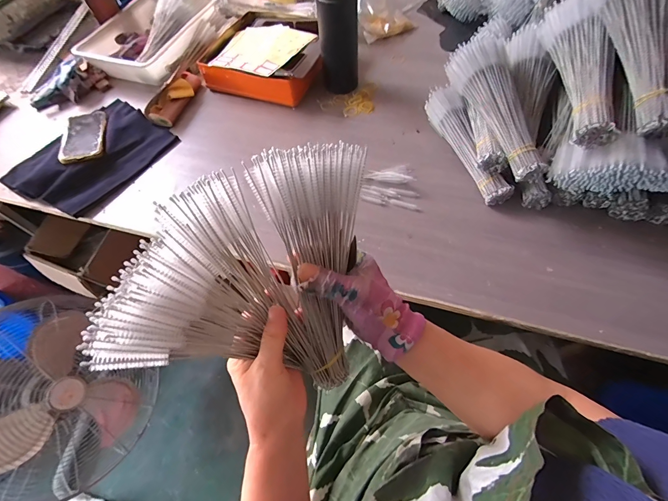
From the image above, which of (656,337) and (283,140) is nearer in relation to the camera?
(656,337)

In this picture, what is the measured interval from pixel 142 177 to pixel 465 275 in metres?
0.64

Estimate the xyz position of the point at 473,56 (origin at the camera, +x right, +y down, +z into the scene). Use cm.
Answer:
(22.9, -31.9, 54.7)

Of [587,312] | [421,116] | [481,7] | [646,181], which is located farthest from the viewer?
[481,7]

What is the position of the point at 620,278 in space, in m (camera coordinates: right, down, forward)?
(0.438, 0.043, 0.508)

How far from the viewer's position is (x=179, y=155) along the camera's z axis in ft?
2.30

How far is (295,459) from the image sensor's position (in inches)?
12.71

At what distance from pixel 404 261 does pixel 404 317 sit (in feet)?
0.78

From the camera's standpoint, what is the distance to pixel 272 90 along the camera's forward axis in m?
0.71

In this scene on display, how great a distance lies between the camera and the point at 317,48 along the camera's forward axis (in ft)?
2.34

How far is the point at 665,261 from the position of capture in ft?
1.68

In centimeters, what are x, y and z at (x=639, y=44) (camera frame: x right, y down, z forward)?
(38.8, -26.2, 42.4)

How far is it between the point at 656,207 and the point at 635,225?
37 millimetres

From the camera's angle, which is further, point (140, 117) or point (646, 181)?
point (140, 117)

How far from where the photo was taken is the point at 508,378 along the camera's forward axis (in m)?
0.31

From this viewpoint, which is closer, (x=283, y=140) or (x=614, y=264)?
(x=614, y=264)

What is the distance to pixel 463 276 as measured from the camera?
0.53m

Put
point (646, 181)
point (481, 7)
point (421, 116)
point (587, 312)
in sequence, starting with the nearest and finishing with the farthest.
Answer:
1. point (646, 181)
2. point (587, 312)
3. point (421, 116)
4. point (481, 7)

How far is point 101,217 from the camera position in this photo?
2.064ft

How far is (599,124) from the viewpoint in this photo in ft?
1.41

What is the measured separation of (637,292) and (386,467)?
445 mm

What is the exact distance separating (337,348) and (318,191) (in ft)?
0.55

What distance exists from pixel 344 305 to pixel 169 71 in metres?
0.80
